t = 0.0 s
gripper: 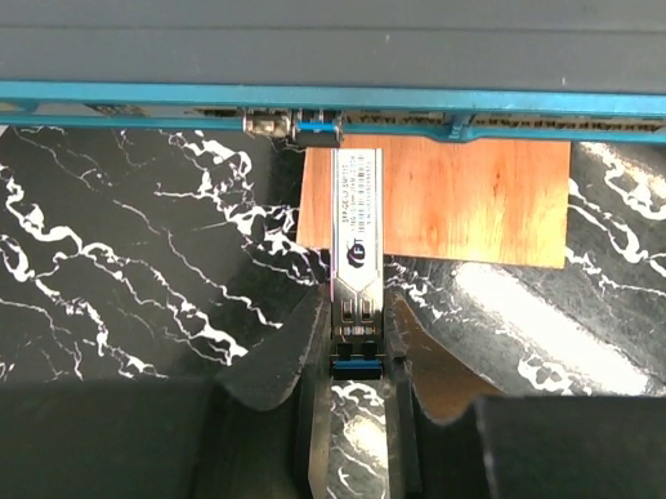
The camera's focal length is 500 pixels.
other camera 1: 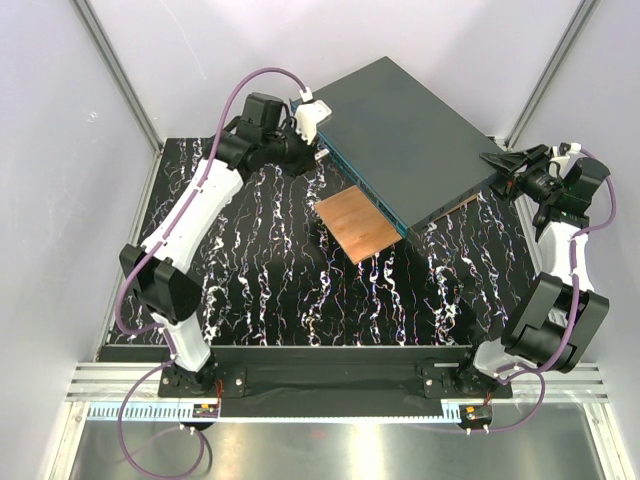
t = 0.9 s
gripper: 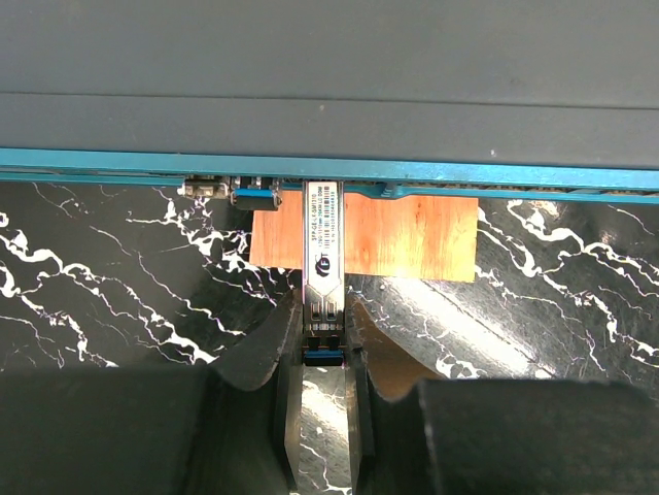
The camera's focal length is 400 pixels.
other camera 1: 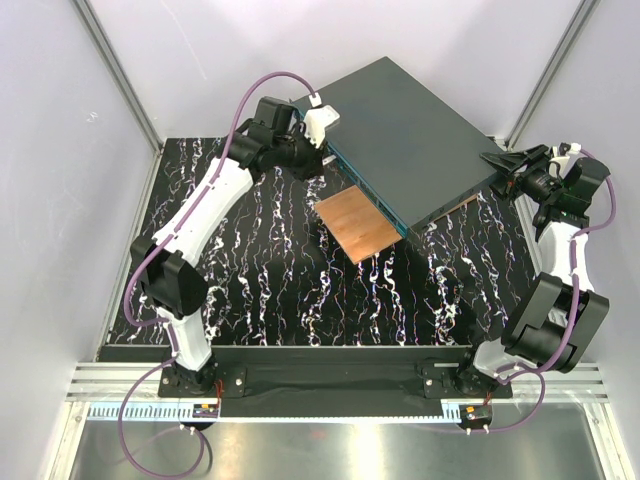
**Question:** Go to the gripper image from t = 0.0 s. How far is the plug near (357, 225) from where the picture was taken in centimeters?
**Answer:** 12.8 centimetres

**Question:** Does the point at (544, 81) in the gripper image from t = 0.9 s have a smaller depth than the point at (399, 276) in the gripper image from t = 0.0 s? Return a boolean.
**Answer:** true

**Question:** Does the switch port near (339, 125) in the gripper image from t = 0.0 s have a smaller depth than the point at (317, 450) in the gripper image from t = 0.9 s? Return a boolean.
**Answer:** true

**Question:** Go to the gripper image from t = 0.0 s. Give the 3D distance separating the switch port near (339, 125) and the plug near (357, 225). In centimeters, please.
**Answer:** 3.2 centimetres

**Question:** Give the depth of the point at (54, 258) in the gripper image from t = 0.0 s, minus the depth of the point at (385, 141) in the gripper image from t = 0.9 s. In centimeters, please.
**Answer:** 36.1 centimetres

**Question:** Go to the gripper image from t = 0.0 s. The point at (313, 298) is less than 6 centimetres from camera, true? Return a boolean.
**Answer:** false

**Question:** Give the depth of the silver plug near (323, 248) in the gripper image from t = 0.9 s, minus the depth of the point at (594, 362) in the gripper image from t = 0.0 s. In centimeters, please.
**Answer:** -27.2 centimetres

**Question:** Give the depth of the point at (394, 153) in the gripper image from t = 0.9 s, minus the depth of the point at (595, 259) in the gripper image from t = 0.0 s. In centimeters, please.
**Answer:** -29.8 centimetres

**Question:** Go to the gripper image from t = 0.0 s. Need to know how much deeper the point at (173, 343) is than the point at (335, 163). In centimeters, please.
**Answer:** 31.9 centimetres

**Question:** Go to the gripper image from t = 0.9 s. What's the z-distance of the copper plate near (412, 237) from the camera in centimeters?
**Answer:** 39.6 centimetres

